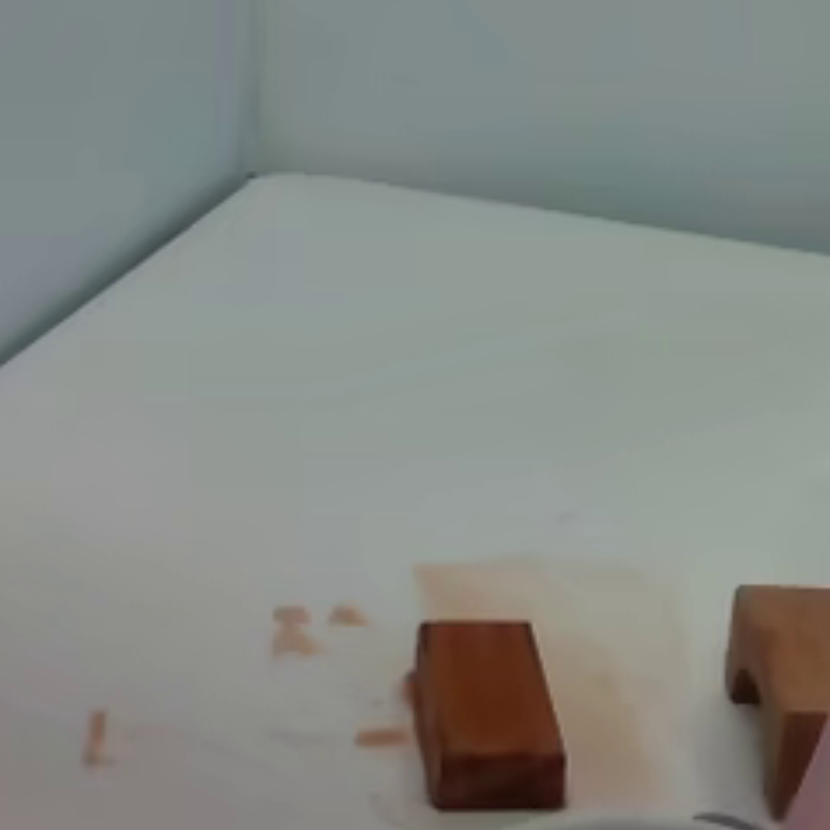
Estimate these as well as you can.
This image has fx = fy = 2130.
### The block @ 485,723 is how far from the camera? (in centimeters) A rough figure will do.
50 centimeters.

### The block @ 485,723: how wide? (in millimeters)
34 millimeters.

